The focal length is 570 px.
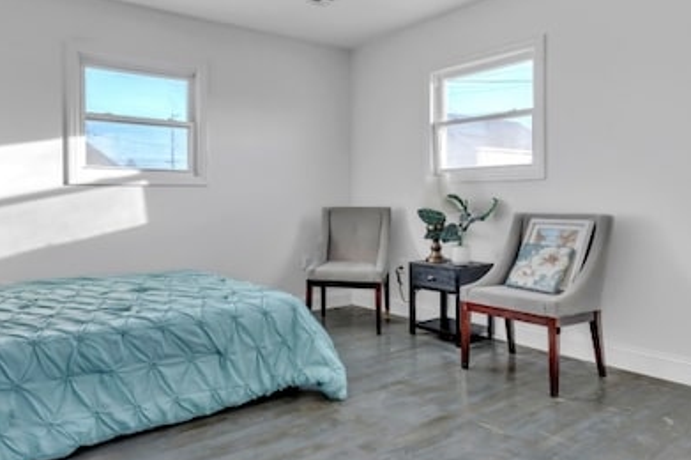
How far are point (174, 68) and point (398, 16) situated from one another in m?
1.73

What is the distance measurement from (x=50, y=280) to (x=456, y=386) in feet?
8.01

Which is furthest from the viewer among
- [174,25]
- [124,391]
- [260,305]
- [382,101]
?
[382,101]

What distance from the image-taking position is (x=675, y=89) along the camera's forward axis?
3087mm

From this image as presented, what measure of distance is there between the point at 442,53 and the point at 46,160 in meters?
2.90

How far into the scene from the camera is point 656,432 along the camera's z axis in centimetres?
251

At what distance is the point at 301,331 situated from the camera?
2.85 meters

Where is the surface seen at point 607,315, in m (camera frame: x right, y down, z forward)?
(1.50, 0.49, 3.44)

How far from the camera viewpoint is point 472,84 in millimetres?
4212

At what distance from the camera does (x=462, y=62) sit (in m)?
4.14

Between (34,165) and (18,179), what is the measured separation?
133 mm

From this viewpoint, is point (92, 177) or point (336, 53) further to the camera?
point (336, 53)

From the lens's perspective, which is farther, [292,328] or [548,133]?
[548,133]

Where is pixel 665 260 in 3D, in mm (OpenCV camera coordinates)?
(1698, 158, 3184)

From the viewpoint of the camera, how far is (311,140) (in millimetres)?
4911

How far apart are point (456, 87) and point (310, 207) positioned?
5.14 ft

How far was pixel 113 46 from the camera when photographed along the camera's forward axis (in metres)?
3.77

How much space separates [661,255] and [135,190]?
328 cm

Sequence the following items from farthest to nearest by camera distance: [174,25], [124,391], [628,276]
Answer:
[174,25], [628,276], [124,391]

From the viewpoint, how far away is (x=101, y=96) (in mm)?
3796

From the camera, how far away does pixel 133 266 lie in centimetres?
395

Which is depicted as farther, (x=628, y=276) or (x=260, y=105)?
(x=260, y=105)

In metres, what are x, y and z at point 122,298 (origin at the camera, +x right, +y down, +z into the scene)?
(-1.13, 0.34, 2.81)
